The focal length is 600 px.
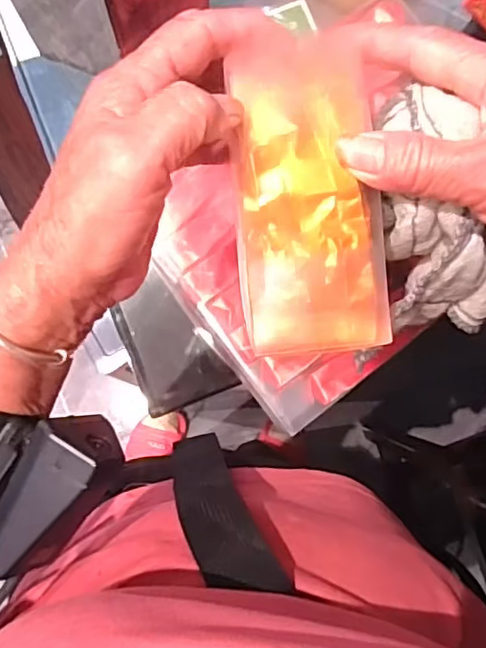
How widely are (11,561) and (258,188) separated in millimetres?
177

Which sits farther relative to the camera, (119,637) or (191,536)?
(191,536)

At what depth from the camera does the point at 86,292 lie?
0.758ft

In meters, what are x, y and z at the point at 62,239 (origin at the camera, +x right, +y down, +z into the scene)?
(-0.063, -0.029, 0.211)

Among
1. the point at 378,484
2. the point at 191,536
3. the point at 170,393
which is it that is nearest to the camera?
the point at 191,536

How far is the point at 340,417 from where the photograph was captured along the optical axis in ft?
3.92

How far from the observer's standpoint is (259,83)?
9.57 inches

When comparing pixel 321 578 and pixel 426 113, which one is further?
pixel 321 578

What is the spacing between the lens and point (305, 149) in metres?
0.24

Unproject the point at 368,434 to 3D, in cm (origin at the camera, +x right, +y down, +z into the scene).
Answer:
(24.3, 21.5, 117.5)

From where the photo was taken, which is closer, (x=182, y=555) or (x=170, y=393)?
(x=182, y=555)

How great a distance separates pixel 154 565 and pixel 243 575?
0.143ft

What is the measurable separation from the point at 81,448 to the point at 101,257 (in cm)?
7.3

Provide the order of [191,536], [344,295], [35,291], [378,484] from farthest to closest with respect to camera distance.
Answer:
[378,484]
[191,536]
[344,295]
[35,291]

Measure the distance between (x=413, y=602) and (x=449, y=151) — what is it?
0.20 meters

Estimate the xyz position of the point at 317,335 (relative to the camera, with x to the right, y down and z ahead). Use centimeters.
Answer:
(3.3, 0.5, 26.9)

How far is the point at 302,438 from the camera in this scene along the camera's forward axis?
1191 mm

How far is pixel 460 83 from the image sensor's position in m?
0.23

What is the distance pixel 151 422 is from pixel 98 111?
956 millimetres

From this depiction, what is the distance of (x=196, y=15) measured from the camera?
9.20 inches

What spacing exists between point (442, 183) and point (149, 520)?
0.691ft

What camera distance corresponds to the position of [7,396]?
0.24 m

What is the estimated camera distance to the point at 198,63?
0.774ft
